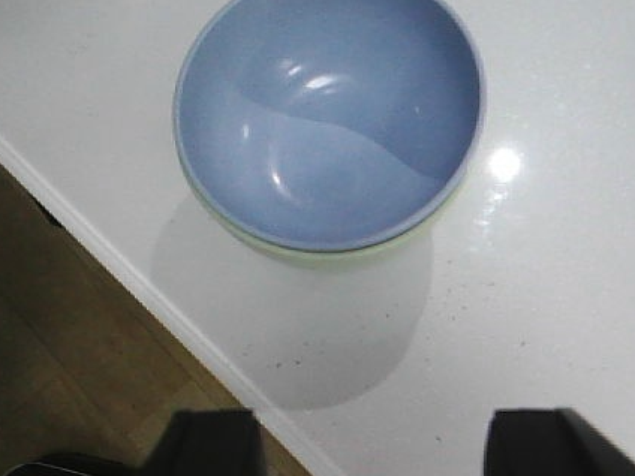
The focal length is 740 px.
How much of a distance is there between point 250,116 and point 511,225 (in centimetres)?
14.0

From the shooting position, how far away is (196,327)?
0.351m

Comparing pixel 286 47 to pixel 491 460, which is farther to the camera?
pixel 286 47

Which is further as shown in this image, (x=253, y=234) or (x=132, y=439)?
(x=132, y=439)

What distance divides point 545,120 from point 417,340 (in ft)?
0.472

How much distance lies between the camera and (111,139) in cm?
39.7

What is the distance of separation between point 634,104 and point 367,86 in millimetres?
149

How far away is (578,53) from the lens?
16.23 inches

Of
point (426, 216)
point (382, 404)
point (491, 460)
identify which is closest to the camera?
point (491, 460)

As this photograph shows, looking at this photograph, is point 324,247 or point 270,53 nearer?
point 324,247

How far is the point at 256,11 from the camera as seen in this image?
1.126 ft

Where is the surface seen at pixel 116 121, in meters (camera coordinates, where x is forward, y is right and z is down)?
(0.402, -0.106, -0.061)

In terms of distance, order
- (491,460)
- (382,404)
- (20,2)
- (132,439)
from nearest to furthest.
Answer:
(491,460)
(382,404)
(20,2)
(132,439)

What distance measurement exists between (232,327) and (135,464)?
82.3cm

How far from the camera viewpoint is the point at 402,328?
34.6 centimetres

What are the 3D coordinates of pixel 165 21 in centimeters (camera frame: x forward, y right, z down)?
(43.0, -8.6, -12.2)

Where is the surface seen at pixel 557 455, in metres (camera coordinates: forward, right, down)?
(0.093, 0.031, 0.028)

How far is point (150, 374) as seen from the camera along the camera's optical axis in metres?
1.141

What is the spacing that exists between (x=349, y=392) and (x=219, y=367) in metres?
0.062

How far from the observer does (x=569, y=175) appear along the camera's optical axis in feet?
1.241

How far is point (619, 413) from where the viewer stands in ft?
1.064

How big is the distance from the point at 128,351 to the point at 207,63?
89.4 cm

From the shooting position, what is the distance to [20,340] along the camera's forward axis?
117.9 cm
